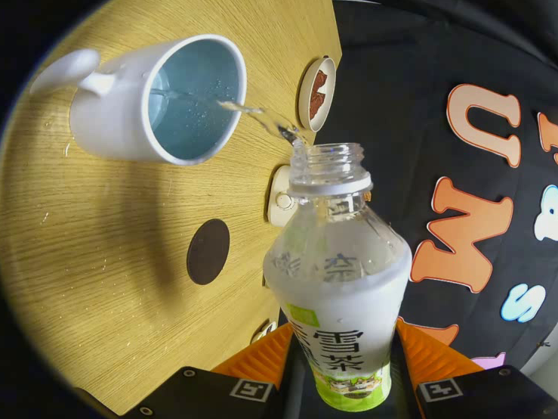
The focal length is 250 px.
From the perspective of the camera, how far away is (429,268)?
608 millimetres

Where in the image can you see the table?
(86, 239)

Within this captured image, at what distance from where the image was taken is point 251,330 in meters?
0.592

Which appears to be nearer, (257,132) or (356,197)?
(356,197)

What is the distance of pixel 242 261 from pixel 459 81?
0.962 metres

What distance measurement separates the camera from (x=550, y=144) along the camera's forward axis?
476 millimetres

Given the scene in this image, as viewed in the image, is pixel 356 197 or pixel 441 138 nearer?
pixel 356 197

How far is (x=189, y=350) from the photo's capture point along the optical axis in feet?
1.125

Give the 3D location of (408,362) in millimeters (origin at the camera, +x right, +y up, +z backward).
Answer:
(51, -79, -79)

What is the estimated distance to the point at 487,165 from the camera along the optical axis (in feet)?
1.860

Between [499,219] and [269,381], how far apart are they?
0.827m

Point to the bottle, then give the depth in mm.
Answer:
[338, 284], 76 mm

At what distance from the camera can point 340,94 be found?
72.7cm

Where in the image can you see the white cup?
[161, 99]

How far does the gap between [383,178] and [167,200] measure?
1.926 ft

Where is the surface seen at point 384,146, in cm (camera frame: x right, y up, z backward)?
(30.6, 22.3, -67.2)

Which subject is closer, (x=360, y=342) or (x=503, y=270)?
(x=360, y=342)

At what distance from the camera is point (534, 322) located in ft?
1.590

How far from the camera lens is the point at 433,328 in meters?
0.604

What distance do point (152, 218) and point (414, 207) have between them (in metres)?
0.650
